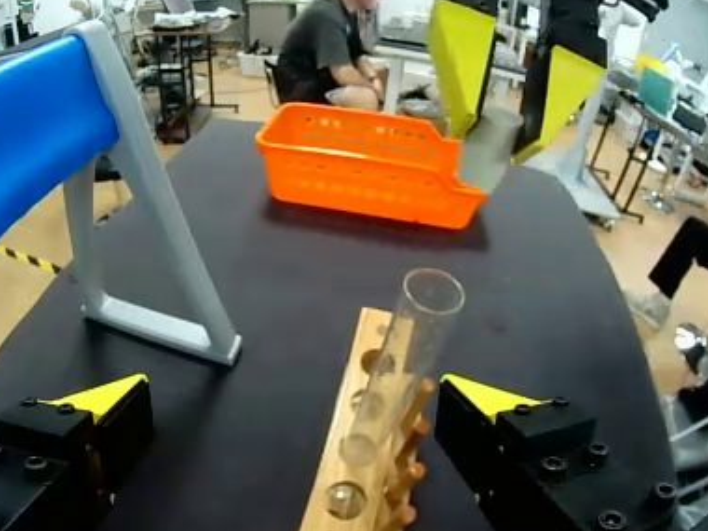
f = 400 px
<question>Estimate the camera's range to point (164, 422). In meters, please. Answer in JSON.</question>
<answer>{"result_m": 0.271}</answer>
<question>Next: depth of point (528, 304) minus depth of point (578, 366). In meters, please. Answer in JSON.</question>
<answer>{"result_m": 0.060}</answer>
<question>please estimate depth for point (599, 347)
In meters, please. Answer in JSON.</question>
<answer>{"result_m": 0.385}</answer>
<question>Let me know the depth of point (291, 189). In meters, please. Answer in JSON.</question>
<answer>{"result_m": 0.494}</answer>
